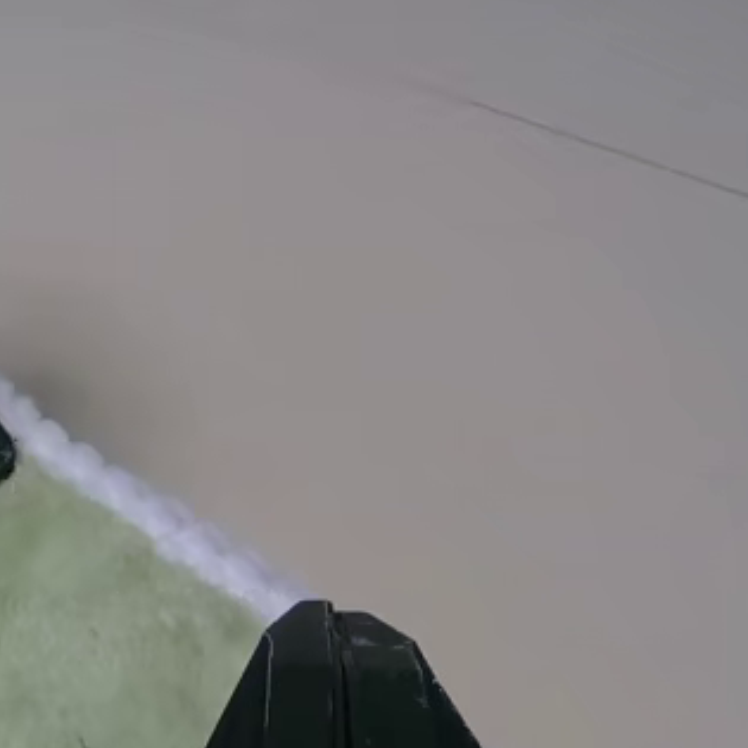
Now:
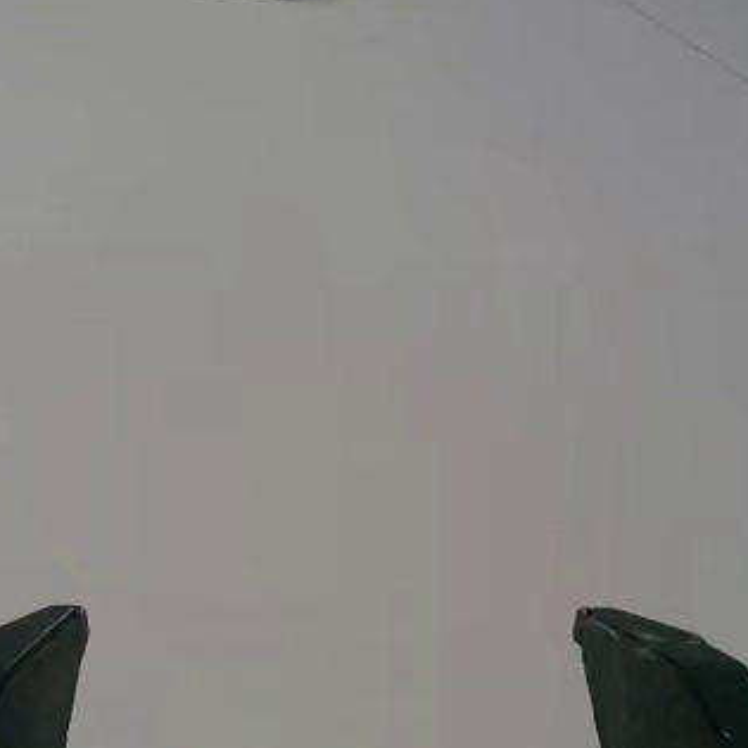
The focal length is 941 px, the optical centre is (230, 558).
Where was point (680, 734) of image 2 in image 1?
on the gripper
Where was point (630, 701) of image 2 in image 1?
on the gripper
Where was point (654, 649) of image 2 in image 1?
on the gripper
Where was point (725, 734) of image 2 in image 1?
on the gripper
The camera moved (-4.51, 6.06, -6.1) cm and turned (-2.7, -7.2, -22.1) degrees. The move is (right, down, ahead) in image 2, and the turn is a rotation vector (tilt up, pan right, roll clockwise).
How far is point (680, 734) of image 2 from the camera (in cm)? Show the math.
Match in image 1: it moves with the camera, so can't triangulate
Estimated depth ≈ 9.2 cm
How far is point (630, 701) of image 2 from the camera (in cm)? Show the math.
Match in image 1: it moves with the camera, so can't triangulate
Estimated depth ≈ 10.5 cm
